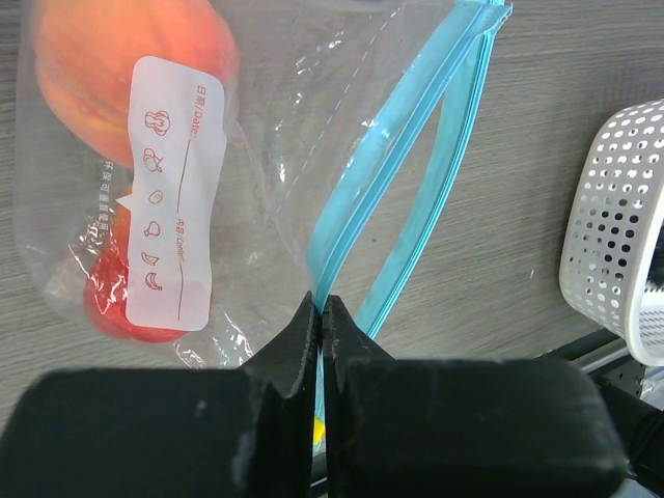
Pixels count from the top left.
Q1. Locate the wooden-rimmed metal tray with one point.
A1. not in the image

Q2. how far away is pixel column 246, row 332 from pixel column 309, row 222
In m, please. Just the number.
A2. 0.084

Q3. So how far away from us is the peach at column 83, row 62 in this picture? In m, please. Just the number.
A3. 0.187

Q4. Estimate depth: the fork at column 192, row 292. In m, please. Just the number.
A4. can't see any fork

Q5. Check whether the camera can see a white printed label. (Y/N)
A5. Y

